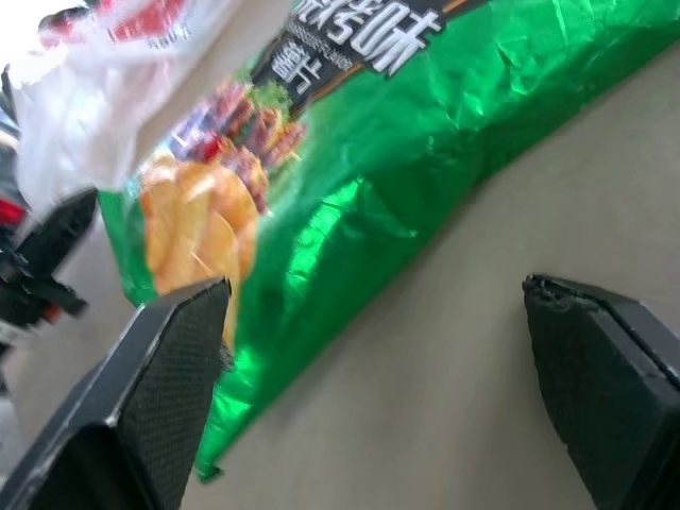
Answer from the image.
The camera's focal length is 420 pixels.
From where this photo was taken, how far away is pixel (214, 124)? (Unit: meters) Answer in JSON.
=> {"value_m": 0.169}
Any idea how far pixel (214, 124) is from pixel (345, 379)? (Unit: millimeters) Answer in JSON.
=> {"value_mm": 115}
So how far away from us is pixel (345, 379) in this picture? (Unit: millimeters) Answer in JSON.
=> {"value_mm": 115}
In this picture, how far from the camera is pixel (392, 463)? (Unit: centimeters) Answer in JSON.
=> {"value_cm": 10.1}
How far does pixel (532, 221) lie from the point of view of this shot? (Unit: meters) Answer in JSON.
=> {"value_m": 0.097}
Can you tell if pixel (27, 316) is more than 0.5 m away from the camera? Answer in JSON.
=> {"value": false}
